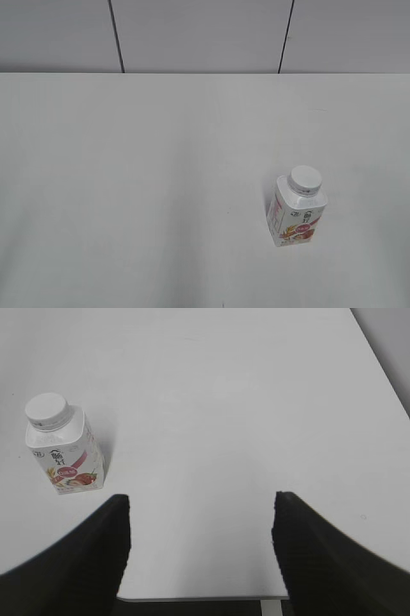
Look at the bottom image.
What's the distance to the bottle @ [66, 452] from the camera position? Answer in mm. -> Its depth is about 318 millimetres.
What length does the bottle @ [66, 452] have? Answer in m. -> Roughly 0.122 metres.
